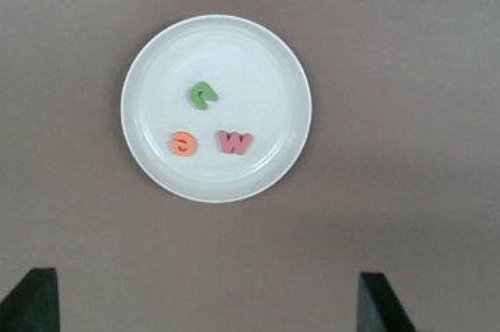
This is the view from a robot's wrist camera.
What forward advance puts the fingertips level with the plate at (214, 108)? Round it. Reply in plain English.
The approach-axis offset between the TCP and the plate at (214, 108) is 39 cm.

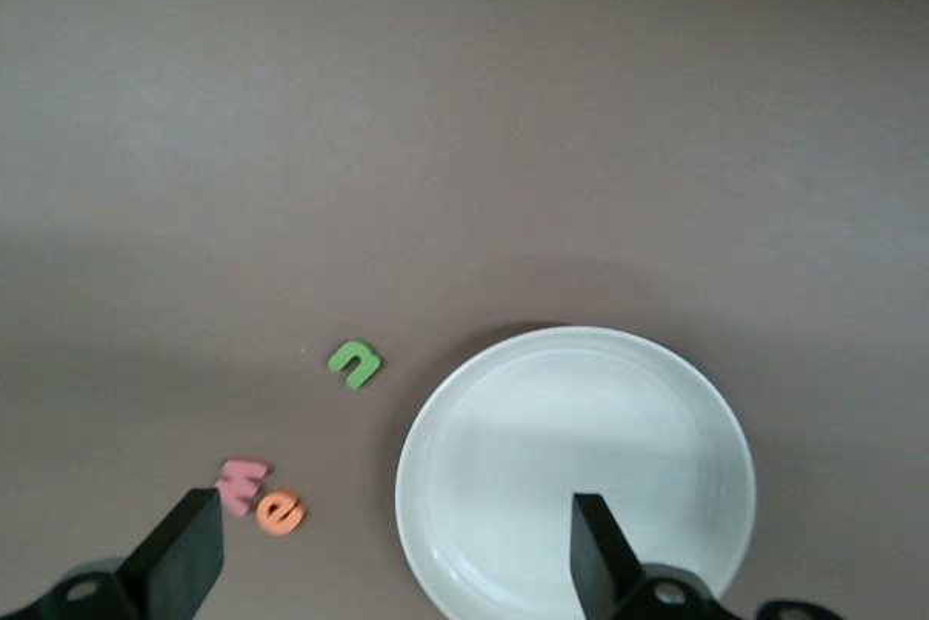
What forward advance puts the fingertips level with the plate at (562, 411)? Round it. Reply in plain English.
The approach-axis offset between the TCP and the plate at (562, 411) is 17 cm.

